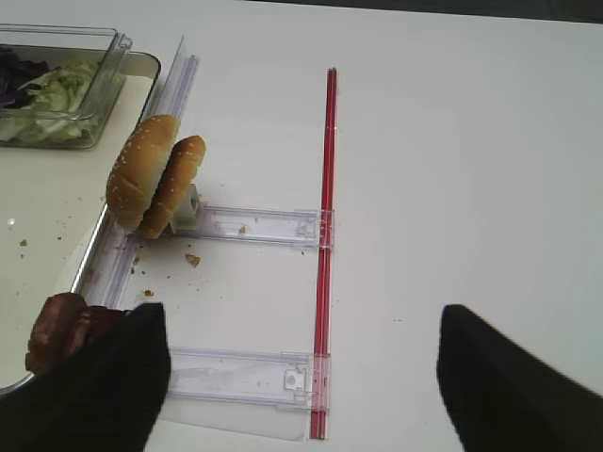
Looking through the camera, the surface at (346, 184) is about 436 millimeters away.
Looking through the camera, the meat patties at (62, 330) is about 272 millimeters away.
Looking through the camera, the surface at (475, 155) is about 464 millimeters away.
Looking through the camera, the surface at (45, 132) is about 434 millimeters away.
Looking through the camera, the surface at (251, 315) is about 355 millimeters away.
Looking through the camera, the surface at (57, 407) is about 72 millimeters away.
